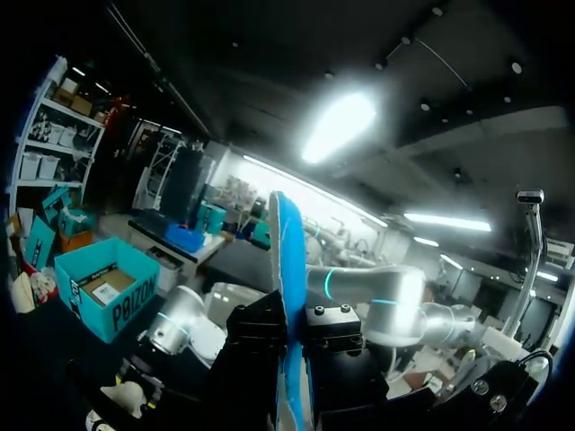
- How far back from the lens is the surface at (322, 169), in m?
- About 5.39 m.
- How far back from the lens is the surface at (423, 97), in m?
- About 1.52 m.
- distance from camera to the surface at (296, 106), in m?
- About 2.95 m.
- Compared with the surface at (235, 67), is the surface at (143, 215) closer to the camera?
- Yes.
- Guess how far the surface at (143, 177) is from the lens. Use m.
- About 3.19 m.
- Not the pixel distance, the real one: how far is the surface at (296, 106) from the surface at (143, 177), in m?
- About 3.57 m.
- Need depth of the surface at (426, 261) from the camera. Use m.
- About 5.49 m.
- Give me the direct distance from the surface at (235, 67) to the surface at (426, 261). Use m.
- About 7.66 m.
